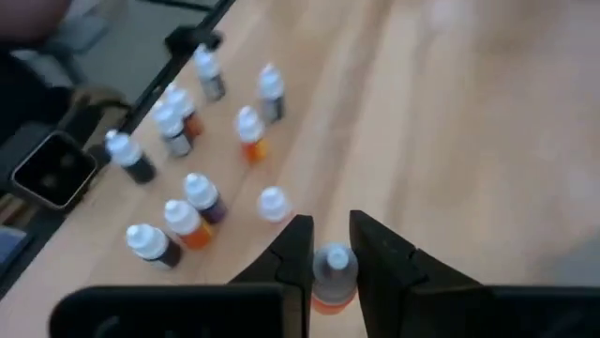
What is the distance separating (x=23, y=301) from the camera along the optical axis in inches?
7.50

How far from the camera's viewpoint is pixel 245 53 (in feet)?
1.025

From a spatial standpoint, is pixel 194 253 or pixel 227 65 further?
pixel 227 65

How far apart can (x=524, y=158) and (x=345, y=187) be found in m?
0.142

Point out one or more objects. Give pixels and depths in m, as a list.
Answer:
- orange bottle [330, 278]: 0.088 m

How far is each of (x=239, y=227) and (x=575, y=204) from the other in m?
0.237

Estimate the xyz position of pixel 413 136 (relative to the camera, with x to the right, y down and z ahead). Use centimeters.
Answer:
(9.2, -2.8, 24.9)

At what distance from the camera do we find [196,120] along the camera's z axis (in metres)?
0.248

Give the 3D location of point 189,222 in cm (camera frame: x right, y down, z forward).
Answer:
(-6.6, 3.1, 18.0)

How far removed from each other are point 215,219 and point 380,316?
15.5cm

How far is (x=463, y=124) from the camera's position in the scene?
253mm

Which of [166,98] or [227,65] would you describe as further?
[227,65]

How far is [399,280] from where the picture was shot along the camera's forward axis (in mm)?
62

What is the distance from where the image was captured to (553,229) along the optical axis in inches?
7.99

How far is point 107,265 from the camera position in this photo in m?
0.201

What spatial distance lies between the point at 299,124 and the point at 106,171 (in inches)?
6.30

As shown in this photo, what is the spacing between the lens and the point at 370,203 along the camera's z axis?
0.716ft

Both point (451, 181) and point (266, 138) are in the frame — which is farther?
point (266, 138)
